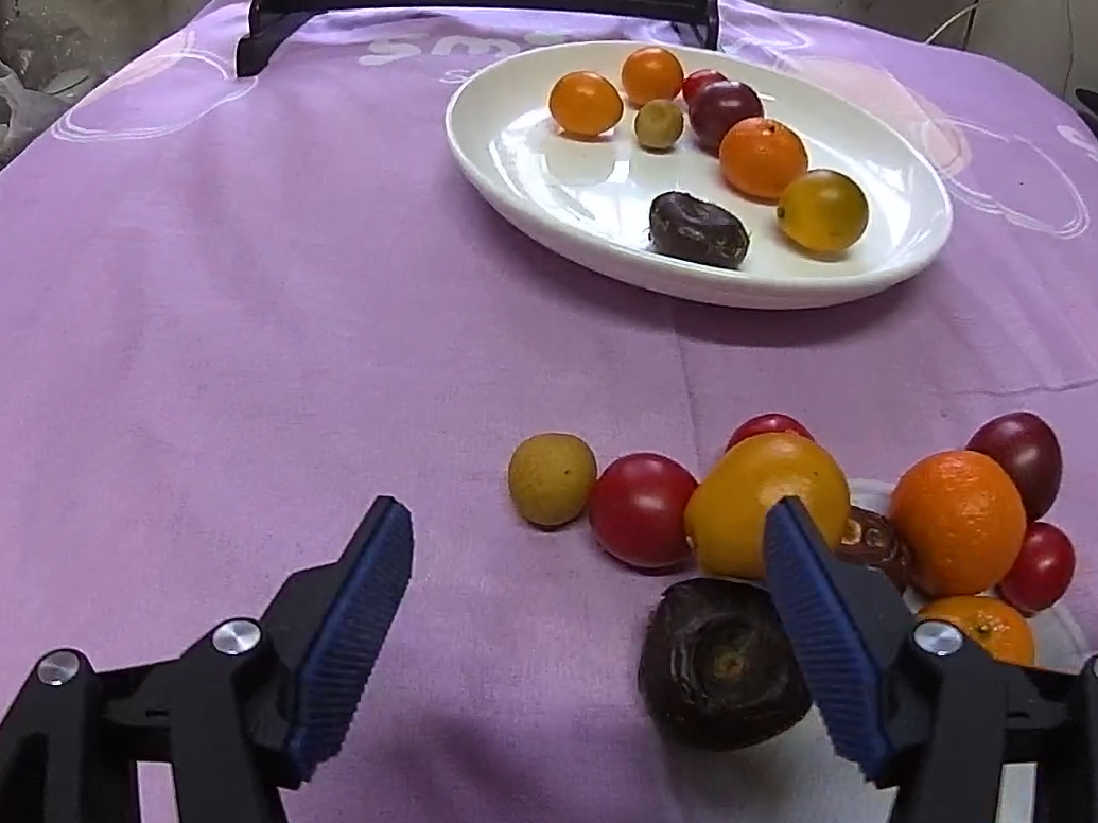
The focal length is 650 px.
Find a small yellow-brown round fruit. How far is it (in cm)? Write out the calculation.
Location: (551, 473)
Opposite edges: (552, 433), (552, 527)
Span in pixels = 527 - 433 = 94 px
True span ≈ 2.7 cm
Distance from the camera = focal length × true span / span in pixels = 650 × 2.7 / 94 = 18.7 cm
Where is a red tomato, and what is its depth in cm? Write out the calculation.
Location: (639, 497)
Opposite edges: (634, 566), (647, 453)
Span in pixels = √((647 - 634)² + (566 - 453)²) = 114 px
True span ≈ 3.1 cm
Distance from the camera = focal length × true span / span in pixels = 650 × 3.1 / 114 = 17.7 cm
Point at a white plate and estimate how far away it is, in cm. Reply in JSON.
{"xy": [574, 195], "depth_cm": 30.0}
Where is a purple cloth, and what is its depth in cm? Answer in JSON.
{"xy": [226, 311], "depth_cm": 22.8}
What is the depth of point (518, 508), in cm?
18.8
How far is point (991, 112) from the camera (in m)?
0.465
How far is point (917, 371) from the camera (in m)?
0.247
